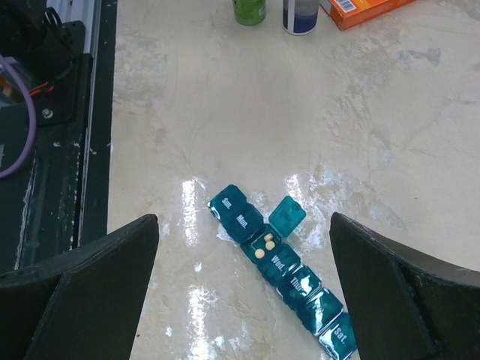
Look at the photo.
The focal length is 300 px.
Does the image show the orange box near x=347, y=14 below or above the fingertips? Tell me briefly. In the image, the orange box near x=347, y=14 is above the fingertips.
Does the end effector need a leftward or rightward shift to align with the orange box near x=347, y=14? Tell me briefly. With the gripper as reference, the orange box near x=347, y=14 sits to the right.
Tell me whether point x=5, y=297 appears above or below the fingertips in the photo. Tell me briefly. Point x=5, y=297 appears below the fingertips in the photo.
